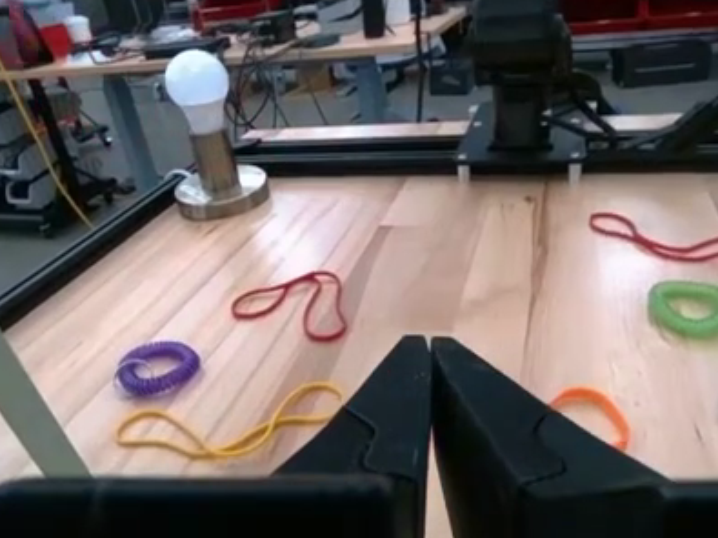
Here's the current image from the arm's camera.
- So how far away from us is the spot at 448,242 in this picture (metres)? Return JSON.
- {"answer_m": 0.484}
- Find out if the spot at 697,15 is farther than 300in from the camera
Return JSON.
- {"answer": false}
